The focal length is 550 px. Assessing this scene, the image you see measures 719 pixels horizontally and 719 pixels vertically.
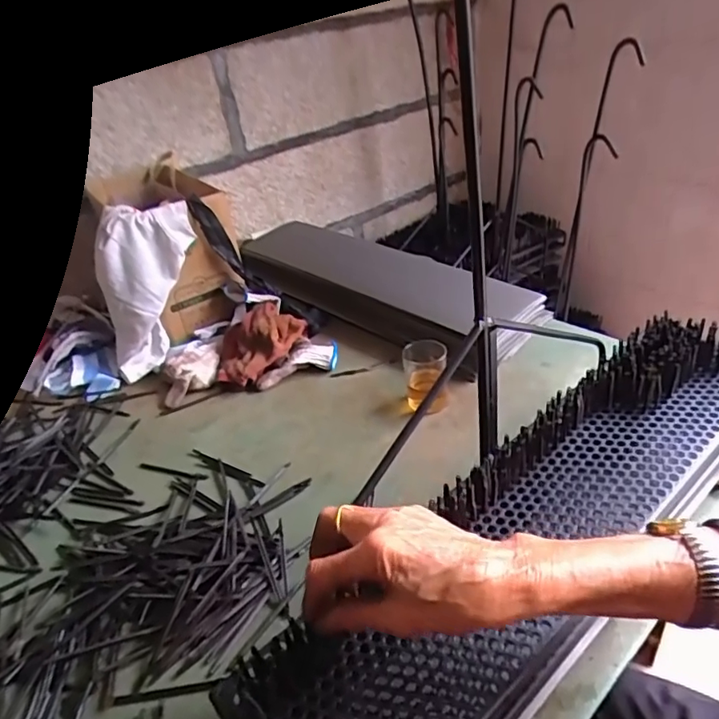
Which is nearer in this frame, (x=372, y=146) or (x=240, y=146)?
(x=240, y=146)

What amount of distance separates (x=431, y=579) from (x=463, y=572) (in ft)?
0.062

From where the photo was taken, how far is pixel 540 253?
4.597ft

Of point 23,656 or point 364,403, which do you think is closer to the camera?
point 23,656

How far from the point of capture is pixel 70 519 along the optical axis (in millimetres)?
656

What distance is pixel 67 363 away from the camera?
0.921m

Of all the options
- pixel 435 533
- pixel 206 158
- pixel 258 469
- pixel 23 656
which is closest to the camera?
pixel 435 533

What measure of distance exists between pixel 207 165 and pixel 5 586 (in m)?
0.944

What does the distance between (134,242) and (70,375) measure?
0.255 meters

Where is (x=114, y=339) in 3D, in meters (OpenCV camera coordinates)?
(-0.427, -0.034, 0.953)

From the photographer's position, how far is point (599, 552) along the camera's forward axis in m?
0.330

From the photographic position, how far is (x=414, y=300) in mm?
1014

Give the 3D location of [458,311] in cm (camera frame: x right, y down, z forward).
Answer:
(17.8, -8.7, 98.2)

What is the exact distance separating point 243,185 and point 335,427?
31.85 inches

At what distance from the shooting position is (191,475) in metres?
0.693

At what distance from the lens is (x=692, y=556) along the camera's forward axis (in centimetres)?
31.7

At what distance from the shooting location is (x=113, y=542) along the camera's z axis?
607 mm

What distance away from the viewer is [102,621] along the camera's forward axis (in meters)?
0.529

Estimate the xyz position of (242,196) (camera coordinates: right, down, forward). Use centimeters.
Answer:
(-28.8, -40.0, 133.9)

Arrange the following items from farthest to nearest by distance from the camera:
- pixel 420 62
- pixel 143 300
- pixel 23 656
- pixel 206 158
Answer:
pixel 420 62
pixel 206 158
pixel 143 300
pixel 23 656

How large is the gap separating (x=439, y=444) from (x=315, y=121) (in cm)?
104.9

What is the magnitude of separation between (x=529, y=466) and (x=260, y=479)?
1.079 feet

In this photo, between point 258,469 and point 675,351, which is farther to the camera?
point 258,469
